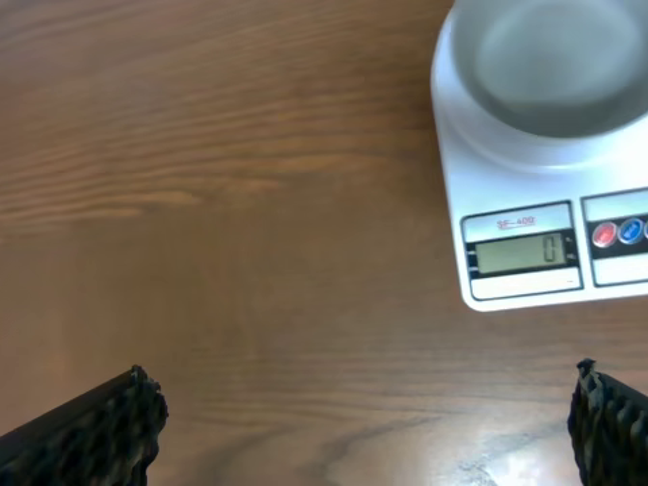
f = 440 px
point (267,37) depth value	367 millimeters.
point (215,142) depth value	373 millimeters.
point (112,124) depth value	414 millimeters.
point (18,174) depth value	449 millimeters.
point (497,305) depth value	269 millimeters.
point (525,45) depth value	253 millimeters.
